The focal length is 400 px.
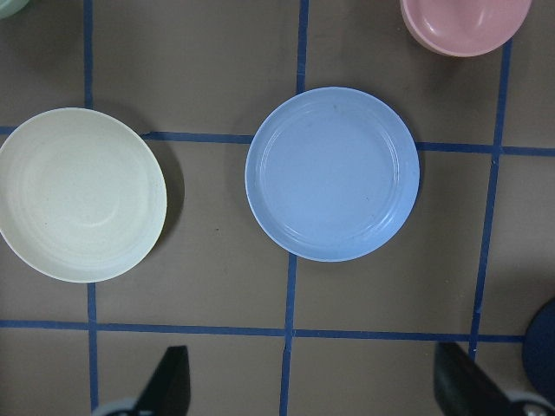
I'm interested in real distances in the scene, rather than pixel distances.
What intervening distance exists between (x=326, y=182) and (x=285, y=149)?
6.4 cm

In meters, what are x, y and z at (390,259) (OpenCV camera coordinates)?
(0.136, 0.069, 0.506)

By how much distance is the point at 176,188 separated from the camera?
0.486 m

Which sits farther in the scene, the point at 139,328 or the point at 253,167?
the point at 139,328

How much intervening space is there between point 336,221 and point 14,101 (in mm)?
407

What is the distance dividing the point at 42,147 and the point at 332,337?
1.383 ft

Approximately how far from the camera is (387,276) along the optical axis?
0.508 m

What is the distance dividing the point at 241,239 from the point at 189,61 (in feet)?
0.724

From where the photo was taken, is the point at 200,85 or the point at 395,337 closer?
the point at 200,85

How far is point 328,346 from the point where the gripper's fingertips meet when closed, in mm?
383

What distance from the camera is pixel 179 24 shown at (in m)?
0.461

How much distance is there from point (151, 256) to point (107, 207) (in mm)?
78

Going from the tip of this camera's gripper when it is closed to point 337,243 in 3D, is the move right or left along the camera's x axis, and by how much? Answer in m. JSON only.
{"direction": "right", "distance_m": 0.057}

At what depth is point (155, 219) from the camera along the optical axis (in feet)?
1.549

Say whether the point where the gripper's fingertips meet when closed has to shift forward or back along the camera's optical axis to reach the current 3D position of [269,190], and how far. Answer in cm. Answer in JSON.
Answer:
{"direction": "forward", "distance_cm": 32.1}

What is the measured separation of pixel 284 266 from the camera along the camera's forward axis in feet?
1.654

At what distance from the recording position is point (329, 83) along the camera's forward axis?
0.476 metres

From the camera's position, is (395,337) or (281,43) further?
(395,337)

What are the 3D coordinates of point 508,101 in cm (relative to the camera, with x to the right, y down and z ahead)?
(27.2, -12.5, 48.1)

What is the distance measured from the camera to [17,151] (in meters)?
0.458

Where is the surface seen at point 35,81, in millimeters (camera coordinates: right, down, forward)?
(-288, -145, 466)

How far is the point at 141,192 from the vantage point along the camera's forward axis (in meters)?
0.478

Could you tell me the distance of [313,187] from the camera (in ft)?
1.599

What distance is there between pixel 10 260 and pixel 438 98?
55.9 centimetres

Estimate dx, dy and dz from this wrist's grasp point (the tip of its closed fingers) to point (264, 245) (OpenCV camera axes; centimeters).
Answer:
(-3.3, -1.0, 34.0)
